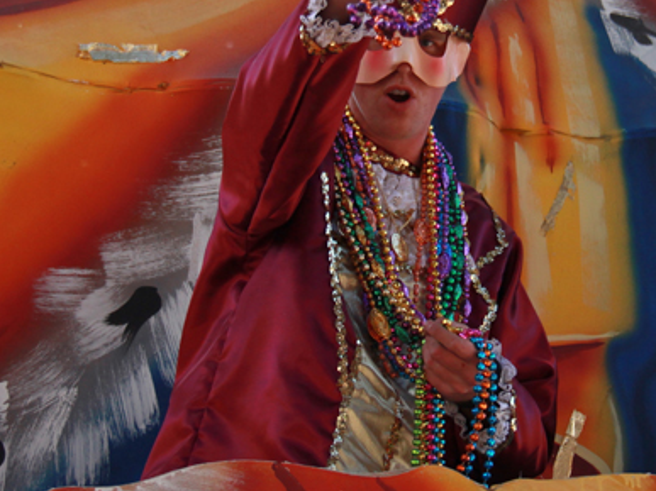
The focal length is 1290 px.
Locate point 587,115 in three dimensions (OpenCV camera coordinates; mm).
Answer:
(675, -337, 3303)

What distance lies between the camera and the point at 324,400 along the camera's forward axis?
2.33m

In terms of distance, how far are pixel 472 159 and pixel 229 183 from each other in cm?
107

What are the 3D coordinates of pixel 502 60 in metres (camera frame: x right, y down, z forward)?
(0.45, -0.48, 3.32)

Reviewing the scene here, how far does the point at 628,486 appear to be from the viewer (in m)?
1.78

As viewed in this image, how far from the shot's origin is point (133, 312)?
299 centimetres

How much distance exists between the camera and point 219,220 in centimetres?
243

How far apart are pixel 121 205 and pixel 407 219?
0.80m

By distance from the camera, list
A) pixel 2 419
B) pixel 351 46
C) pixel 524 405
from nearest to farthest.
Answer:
pixel 351 46 < pixel 524 405 < pixel 2 419

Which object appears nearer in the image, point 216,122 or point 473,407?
point 473,407

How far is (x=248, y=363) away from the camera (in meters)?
2.32

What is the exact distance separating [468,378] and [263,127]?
575mm

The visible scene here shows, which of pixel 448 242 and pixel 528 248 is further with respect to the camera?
pixel 528 248

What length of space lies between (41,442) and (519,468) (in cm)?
108

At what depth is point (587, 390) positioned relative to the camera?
10.3 ft

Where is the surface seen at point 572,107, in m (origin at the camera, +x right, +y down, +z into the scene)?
(0.64, -0.36, 3.31)

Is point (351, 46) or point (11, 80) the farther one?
point (11, 80)

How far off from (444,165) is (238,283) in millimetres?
496

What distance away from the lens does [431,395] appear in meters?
2.39

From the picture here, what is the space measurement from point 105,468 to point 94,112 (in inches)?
31.7

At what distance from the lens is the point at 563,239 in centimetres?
325

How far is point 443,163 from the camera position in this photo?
261 cm

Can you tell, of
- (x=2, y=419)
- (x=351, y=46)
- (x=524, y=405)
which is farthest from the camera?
(x=2, y=419)
